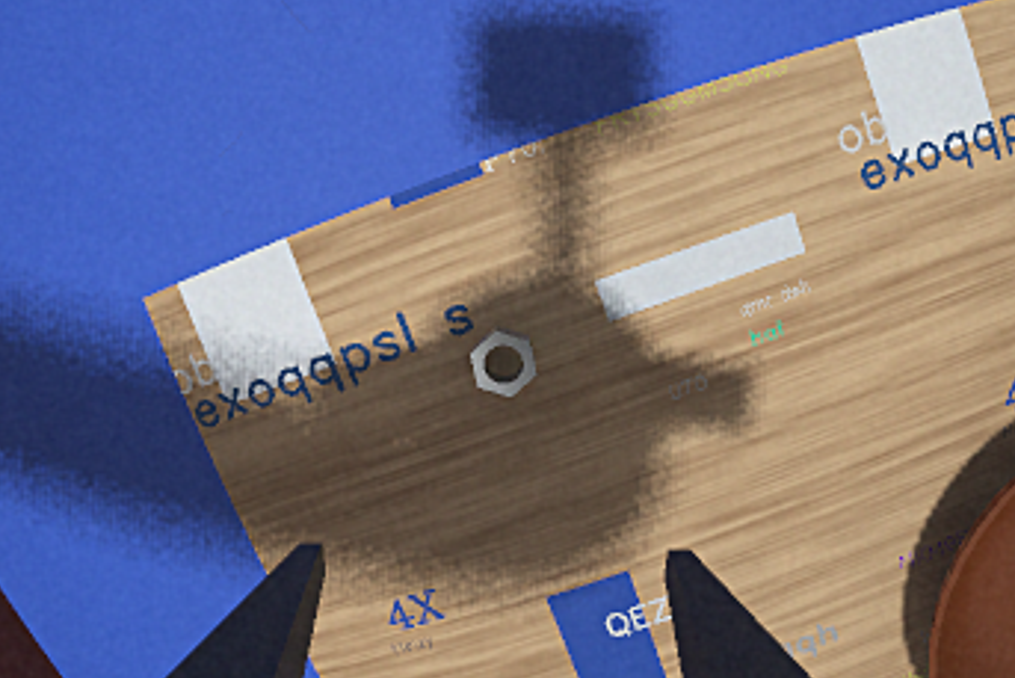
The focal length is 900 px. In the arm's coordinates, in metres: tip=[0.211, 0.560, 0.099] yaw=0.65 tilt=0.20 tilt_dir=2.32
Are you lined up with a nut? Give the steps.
Nut: pixel (495, 380)
Where the gripper would land: (507, 367)
Gap right in the image ≈ -0.003 m
Gap up in the image ≈ -0.003 m
Image right, in the arm's axes = (cos(yaw), sin(yaw)) = (cos(0.65), sin(0.65)) = (0.796, 0.605)
Image up, in the arm's axes = (-sin(yaw), cos(yaw)) = (-0.605, 0.796)
Move = gap right * image right + gap up * image up = -0.003 * (0.796, 0.605) + (-0.003) * (-0.605, 0.796) = (-0.001, -0.004) m
Target = tip + move = (0.211, 0.560) + (-0.001, -0.004) = (0.210, 0.556) m
Distance to move = sqrt((-0.001)^2 + (-0.004)^2) = 0.004 m
Lined up (within 0.02 m)? 0.004 < 0.02, so yes
